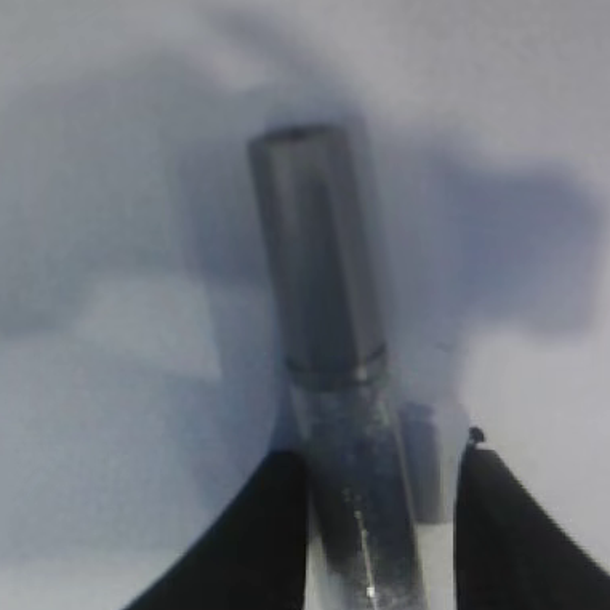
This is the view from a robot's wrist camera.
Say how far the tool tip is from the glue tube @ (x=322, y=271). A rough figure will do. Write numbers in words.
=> four centimetres
